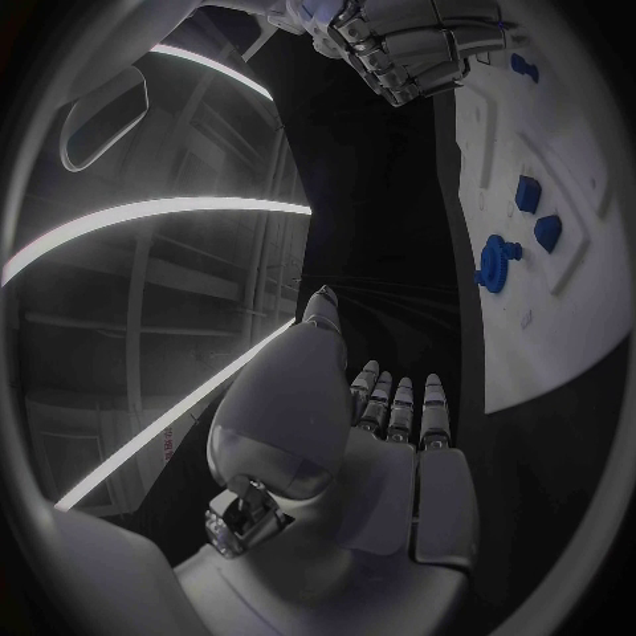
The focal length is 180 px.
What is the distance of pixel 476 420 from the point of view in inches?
7.19

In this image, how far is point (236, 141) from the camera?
78.12 inches

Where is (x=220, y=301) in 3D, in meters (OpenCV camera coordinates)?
(-1.267, -0.176, 2.095)

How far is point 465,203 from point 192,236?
7.846 ft

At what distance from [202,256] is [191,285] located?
390mm

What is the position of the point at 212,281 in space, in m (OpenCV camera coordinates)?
(-1.226, -0.339, 1.835)

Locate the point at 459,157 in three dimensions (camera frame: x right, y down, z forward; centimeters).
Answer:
(27.6, -25.9, 24.3)

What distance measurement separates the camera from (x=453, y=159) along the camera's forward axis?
0.277 m

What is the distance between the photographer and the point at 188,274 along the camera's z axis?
1.612m

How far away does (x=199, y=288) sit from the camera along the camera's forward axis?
1.724 meters

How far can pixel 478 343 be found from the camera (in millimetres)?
212

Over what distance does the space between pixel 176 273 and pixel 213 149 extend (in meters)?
1.475

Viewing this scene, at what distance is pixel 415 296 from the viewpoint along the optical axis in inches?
39.13

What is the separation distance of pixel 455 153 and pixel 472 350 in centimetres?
32.7

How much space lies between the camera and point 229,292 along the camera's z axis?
6.651 ft

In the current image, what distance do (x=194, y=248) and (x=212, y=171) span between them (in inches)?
35.69

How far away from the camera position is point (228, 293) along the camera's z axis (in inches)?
79.35

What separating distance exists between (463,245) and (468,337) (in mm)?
151
